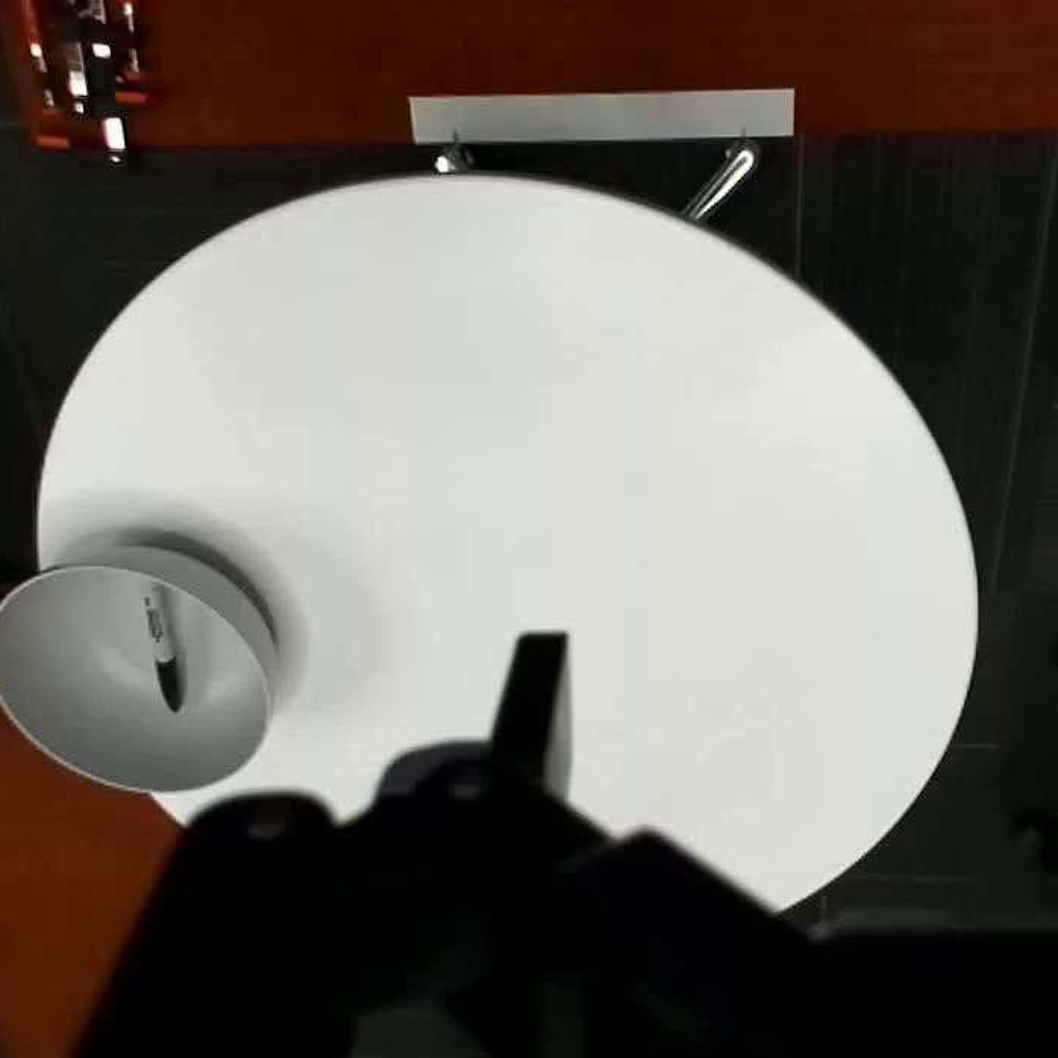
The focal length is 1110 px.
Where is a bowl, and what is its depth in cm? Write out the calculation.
Pixel: (82, 675)
Opposite edges: (2, 708), (273, 641)
Size in the image = √((273 - 2)² + (708 - 641)²) = 279 px
True size ≈ 18.6 cm
Distance = focal length × true size / size in the image = 1110 × 18.6 / 279 = 74.0 cm
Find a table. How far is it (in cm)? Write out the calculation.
Pixel: (528, 440)
Opposite edges: (45, 457), (976, 587)
Size in the image = √((976 - 45)² + (587 - 457)²) = 940 px
True size ≈ 57.5 cm
Distance = focal length × true size / size in the image = 1110 × 57.5 / 940 = 67.9 cm
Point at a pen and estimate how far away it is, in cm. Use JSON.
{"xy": [164, 654], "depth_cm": 73.5}
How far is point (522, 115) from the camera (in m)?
1.186
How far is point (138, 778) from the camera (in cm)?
71.0
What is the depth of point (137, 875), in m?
1.806
